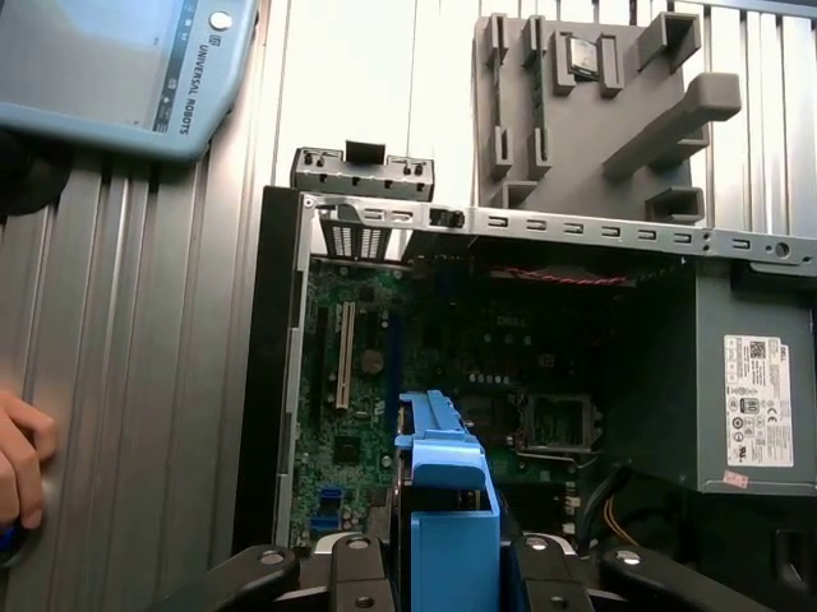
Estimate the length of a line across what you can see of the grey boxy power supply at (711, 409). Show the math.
Real size ≈ 13.6 cm
Endpoints: (709, 491), (716, 263)
Size in pixels = √((716 − 709)² + (491 − 263)²) = 228 px
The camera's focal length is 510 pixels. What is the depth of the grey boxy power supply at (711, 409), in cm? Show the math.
Depth = focal length × real size / size in pixels = 510 × 13.6 / 228 = 30.4 cm
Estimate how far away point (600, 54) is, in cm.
47.9
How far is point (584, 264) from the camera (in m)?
0.30
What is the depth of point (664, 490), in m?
0.44
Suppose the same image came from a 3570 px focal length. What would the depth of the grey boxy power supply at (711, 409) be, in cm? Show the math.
Depth = focal length × real size / size in pixels = 3570 × 13.6 / 228 = 212.9 cm
